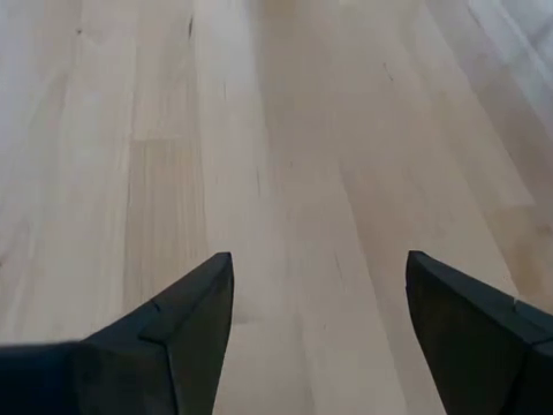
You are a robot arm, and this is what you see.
Q1. How far does the camera sit from pixel [17, 212]?
A. 21.9 cm
B. 42.8 cm
A1. A.

Q2. Let me know whether pixel [307, 40] is farther from the camera than 20 cm.
A. No
B. Yes
A2. B.

Q3. Estimate the camera's range to pixel [444, 193].
A. 26.1 cm
B. 5.9 cm
C. 12.4 cm
A3. A.

Q4. Less than 50 cm between the lens and pixel [116, 128]?
A. No
B. Yes
A4. B.

Q5. Compare the depth of pixel [249, 151] and pixel [47, 309]. Which is farther?
A. pixel [249, 151]
B. pixel [47, 309]
A5. A.

